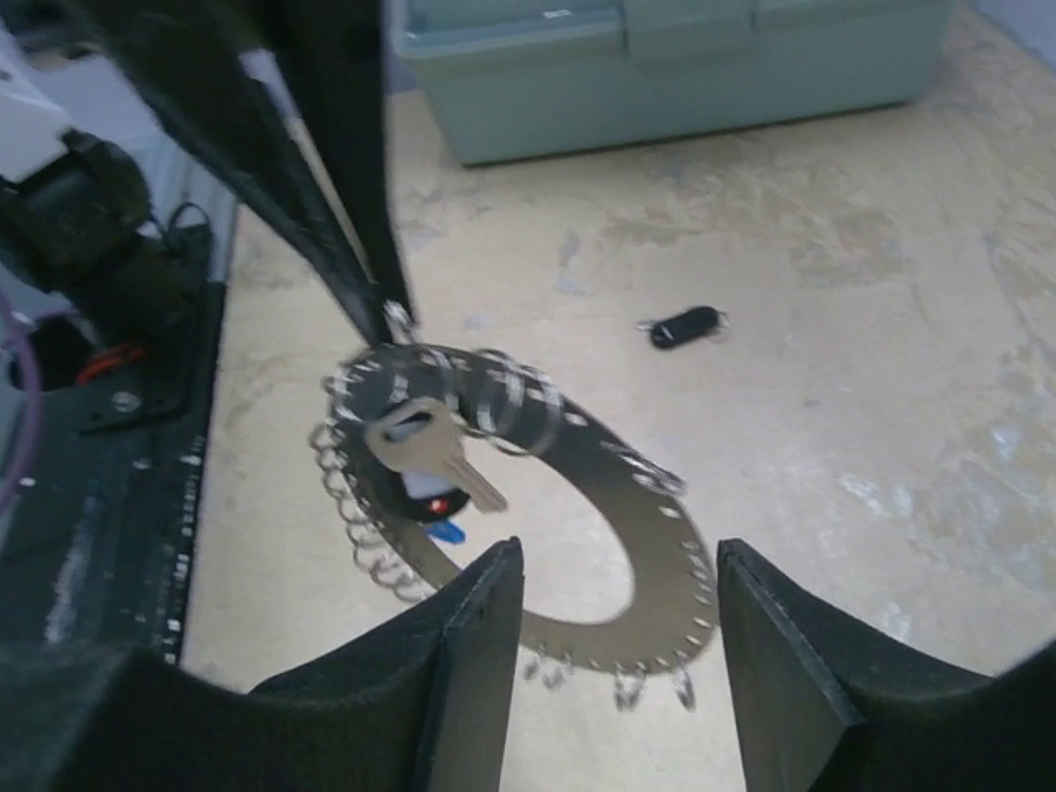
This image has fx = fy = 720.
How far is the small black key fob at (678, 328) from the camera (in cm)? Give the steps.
Real size ~ 5.1 cm
Opposite edges: (650, 339), (721, 314)
Apparent size = sqrt((721 - 650)**2 + (339 - 314)**2) = 75 px
Depth = focal length * real size / apparent size = 720 * 5.1 / 75 = 49.0 cm
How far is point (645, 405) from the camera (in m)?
0.441
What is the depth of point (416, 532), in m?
0.205
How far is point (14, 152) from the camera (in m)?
0.384
